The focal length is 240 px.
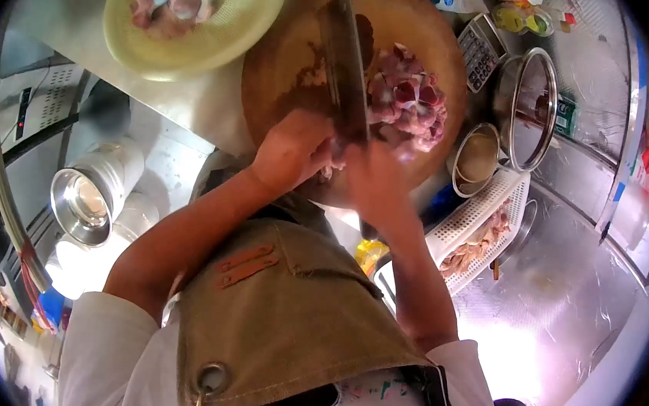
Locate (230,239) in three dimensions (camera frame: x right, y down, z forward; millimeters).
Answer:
(-118, 46, 280)

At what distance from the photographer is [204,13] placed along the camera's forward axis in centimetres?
21.8

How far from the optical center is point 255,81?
282mm

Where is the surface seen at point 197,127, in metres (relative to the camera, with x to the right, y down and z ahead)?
(-0.199, -0.118, 0.321)

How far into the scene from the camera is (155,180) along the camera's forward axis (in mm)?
989

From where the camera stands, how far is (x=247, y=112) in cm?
30.1

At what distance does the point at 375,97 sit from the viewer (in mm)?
332

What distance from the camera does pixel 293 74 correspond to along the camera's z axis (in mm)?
288

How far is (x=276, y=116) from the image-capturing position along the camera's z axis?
31.5 cm

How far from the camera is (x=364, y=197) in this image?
0.274m

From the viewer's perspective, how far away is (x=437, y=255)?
52.3 cm

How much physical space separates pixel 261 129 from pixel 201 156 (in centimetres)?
98.8

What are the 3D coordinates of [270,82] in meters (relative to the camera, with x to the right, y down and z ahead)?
(-0.073, -0.164, 0.287)
